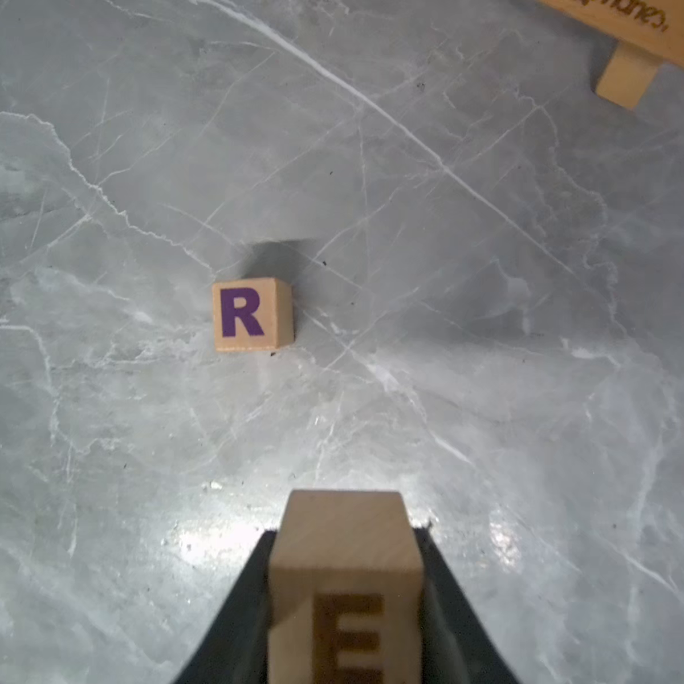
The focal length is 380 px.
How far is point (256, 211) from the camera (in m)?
0.194
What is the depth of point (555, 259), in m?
0.178
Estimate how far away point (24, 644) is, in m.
0.217
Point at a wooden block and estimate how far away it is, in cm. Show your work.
Pixel: (344, 566)
Opposite edges: (269, 586), (421, 588)
Size in the image = sqrt((421 - 269)^2 + (588 - 586)^2) = 152 px
Actual size: about 2.8 cm
Distance = focal length * actual size / size in the image = 380 * 2.8 / 152 = 7.0 cm
